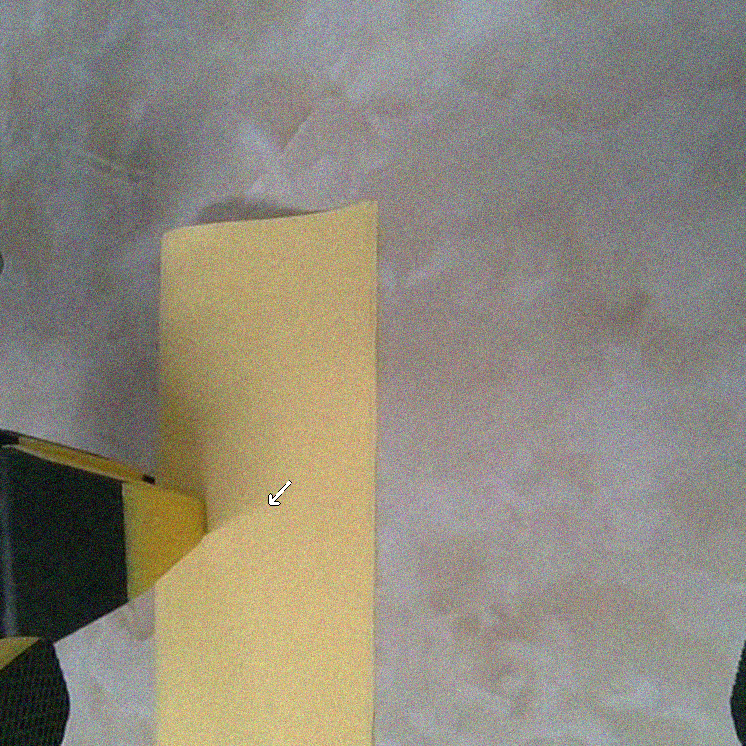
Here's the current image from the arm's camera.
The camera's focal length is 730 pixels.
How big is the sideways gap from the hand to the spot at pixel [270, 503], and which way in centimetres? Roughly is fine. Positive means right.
-4
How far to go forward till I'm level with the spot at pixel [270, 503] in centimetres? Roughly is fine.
14
